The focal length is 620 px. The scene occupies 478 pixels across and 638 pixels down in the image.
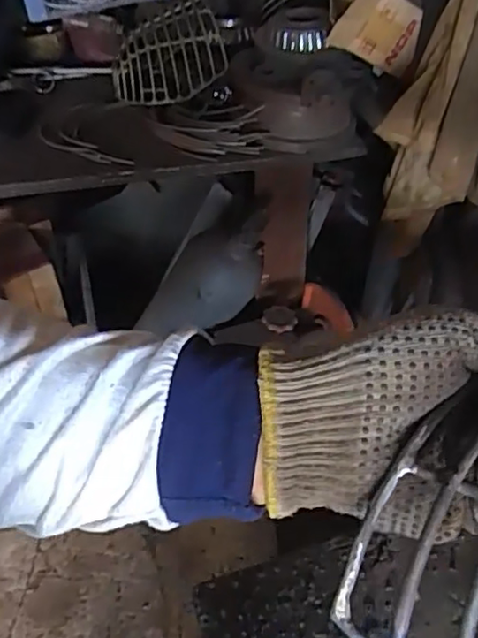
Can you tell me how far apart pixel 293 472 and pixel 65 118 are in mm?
995

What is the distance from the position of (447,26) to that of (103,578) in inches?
45.94

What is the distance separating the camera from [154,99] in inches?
42.88

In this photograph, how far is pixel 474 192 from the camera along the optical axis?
82.4 centimetres

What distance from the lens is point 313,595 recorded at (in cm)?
37.9

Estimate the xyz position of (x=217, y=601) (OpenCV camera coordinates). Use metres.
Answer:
(-0.011, 0.168, 0.374)

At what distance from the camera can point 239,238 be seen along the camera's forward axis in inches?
43.60

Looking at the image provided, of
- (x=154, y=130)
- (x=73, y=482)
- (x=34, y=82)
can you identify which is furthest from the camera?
(x=34, y=82)

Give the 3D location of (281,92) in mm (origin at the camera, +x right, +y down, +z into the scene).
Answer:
(68, -353, 958)

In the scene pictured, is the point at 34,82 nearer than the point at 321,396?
No

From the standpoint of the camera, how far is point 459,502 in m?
0.24

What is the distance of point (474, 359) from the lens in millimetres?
251

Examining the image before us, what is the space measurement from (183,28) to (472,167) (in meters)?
0.60

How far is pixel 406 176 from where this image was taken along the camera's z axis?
87.3cm

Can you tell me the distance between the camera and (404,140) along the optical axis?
846 mm

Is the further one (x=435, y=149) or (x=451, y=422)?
(x=435, y=149)

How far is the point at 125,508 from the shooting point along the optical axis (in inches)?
10.61

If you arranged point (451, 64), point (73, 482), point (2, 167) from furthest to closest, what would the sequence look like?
point (2, 167), point (451, 64), point (73, 482)

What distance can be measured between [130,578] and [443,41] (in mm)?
1129

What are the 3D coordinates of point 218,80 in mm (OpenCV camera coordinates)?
(-31, -397, 1035)

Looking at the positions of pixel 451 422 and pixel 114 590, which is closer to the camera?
pixel 451 422

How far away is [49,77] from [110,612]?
1025 millimetres

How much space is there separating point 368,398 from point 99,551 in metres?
1.23
